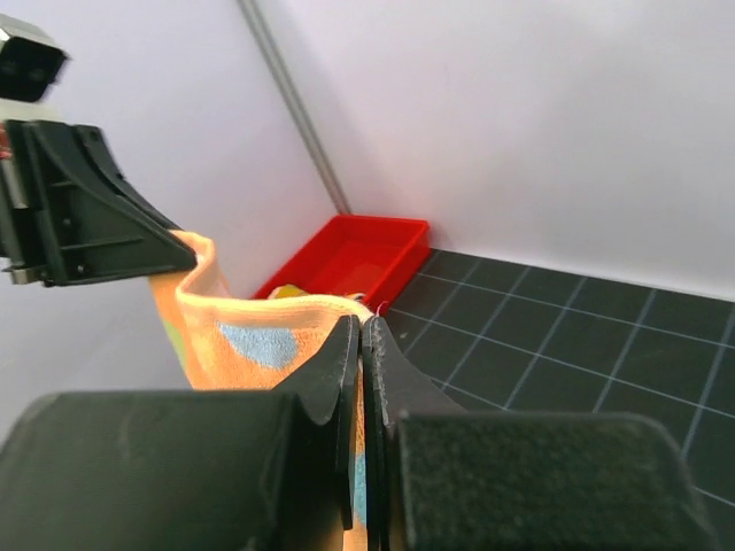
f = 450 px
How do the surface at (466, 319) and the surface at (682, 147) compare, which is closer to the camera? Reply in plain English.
The surface at (682, 147) is nearer the lens.
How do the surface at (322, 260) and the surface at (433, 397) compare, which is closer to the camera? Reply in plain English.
The surface at (433, 397) is nearer the lens.
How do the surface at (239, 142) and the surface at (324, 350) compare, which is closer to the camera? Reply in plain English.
The surface at (324, 350) is nearer the lens.
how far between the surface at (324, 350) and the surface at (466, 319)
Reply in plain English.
Close to 72.1 cm.
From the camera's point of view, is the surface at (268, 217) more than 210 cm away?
no
